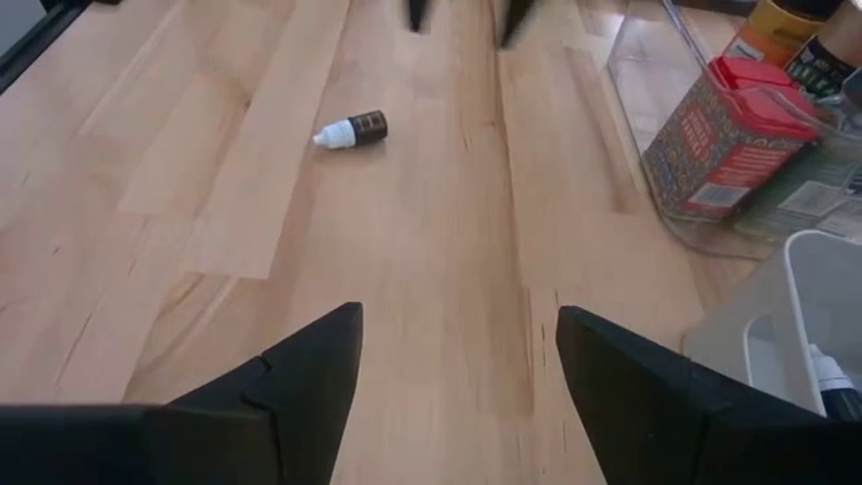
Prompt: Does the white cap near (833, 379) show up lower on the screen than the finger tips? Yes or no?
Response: yes

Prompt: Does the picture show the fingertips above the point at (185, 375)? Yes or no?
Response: yes

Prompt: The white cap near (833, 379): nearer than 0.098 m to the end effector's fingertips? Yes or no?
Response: no

